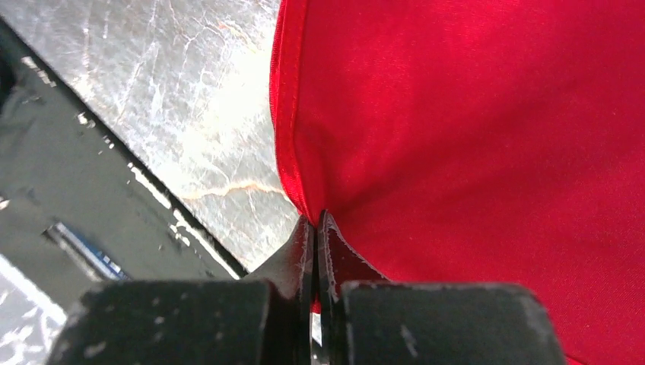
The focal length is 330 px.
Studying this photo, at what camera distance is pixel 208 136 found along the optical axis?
0.515 ft

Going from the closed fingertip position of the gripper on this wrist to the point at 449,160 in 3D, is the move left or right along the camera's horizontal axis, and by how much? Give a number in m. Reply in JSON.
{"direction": "right", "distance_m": 0.056}

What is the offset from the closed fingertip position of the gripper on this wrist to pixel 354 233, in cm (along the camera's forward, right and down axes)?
(0.5, 1.7, 0.6)

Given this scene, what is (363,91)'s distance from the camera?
0.136 meters

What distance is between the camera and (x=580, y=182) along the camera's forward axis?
132 mm

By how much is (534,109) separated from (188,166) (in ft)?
0.510

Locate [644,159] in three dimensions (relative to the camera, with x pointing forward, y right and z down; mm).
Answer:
(125, 124, -9)

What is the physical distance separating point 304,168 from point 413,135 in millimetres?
48

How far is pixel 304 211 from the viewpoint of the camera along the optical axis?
13.9 centimetres

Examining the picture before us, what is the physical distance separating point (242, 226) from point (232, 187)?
2.2 cm

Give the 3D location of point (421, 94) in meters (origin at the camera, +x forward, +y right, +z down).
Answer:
(0.132, 0.041, -0.036)

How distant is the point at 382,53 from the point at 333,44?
2.0 cm

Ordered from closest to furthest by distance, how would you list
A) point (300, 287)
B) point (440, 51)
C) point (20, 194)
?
point (300, 287) < point (440, 51) < point (20, 194)

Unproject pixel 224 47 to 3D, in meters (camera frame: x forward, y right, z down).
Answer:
(0.143, -0.042, -0.059)

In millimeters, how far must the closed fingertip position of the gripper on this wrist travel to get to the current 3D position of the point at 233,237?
51

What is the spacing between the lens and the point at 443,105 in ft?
0.433

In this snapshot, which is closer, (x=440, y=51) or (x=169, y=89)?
(x=440, y=51)

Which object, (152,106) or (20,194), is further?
(20,194)

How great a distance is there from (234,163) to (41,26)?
0.363ft

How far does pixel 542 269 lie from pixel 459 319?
0.145 metres

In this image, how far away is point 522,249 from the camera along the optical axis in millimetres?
145

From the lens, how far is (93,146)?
0.168 m

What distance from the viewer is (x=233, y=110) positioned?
151mm

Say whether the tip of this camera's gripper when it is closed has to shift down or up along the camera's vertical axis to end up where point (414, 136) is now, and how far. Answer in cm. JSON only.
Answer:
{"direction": "up", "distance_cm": 3.6}

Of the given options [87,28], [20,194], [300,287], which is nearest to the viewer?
[300,287]

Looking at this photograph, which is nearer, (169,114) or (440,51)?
(440,51)

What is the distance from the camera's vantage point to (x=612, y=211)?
5.23 inches
